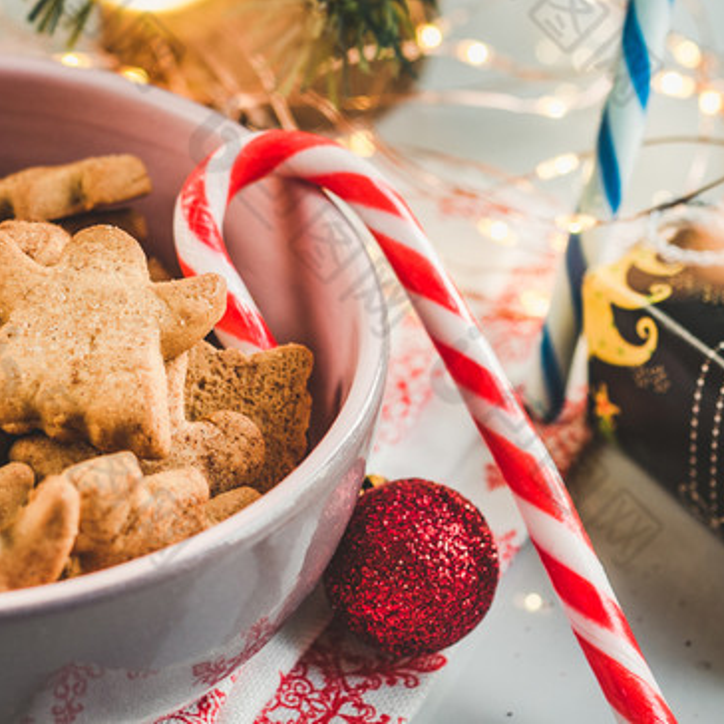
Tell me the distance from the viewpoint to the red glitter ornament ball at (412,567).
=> 319 mm
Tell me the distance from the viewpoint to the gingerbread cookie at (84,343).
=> 296 mm
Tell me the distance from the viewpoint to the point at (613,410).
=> 381 mm
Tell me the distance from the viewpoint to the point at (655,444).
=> 371 mm
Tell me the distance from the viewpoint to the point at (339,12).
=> 401 mm
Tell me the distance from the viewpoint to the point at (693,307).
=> 368 mm
